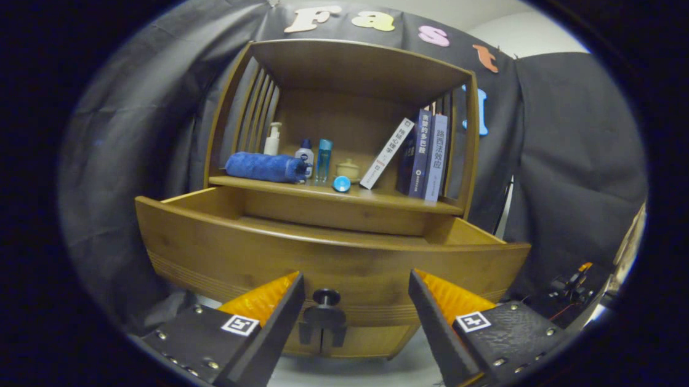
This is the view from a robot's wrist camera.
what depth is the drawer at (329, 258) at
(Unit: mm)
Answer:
Looks like 165 mm.
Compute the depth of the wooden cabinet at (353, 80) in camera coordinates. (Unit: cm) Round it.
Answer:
Around 53 cm.
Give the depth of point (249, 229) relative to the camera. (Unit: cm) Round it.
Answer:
Roughly 16 cm.
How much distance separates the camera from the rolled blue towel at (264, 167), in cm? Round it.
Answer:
39 cm.
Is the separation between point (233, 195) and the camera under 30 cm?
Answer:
No.
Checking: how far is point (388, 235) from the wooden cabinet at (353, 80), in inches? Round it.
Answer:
21 in
